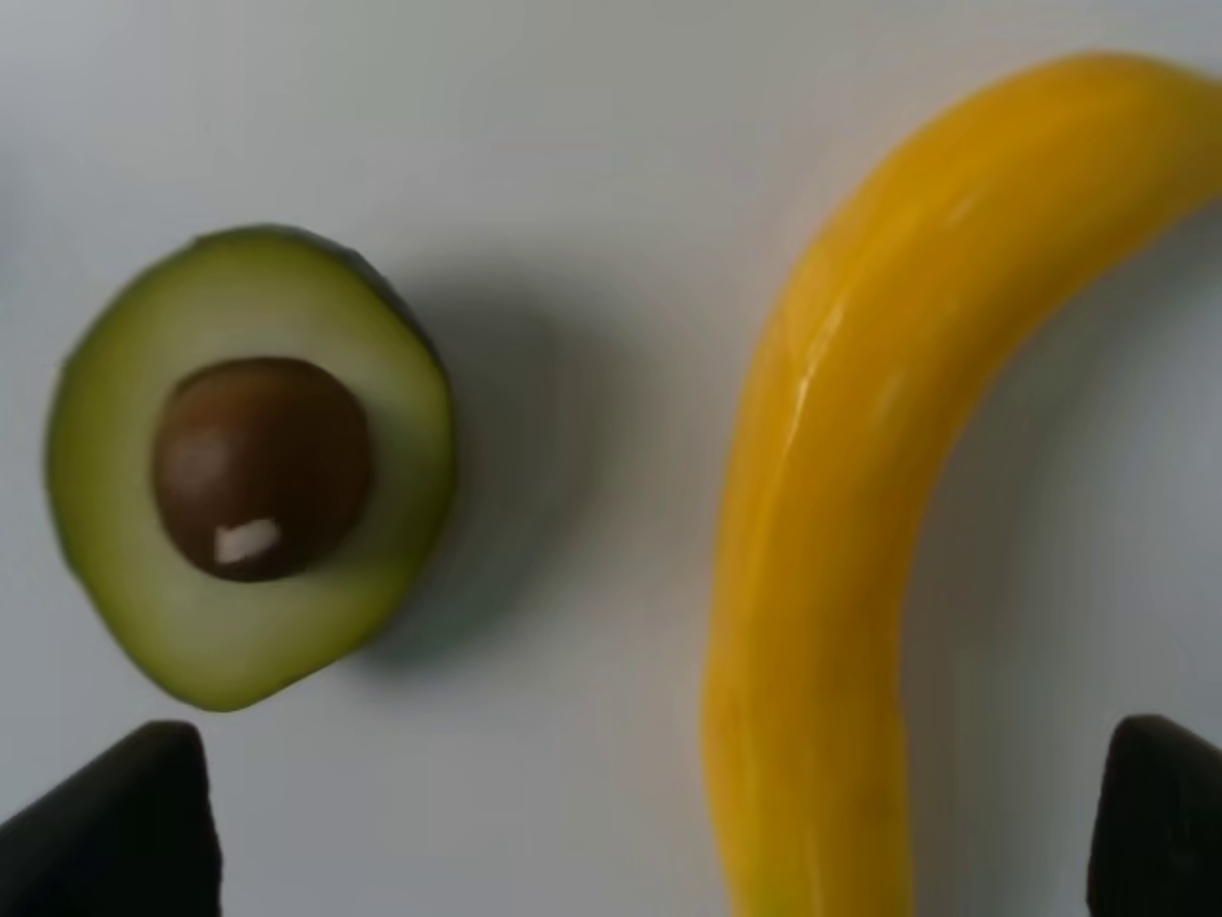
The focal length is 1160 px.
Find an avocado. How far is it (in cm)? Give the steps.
Position in the image: (251, 469)
Edge pixels: (138, 277), (366, 639)
Span in pixels = sqrt((366 - 138)^2 + (639 - 277)^2) = 428 px
Actual span ≈ 7.4 cm
Distance = focal length * actual span / span in pixels = 1160 * 7.4 / 428 = 20.1 cm
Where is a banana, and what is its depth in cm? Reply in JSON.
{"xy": [821, 575], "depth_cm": 20.6}
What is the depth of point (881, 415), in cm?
20.2
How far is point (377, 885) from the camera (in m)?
0.271
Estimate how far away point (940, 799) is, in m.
0.252
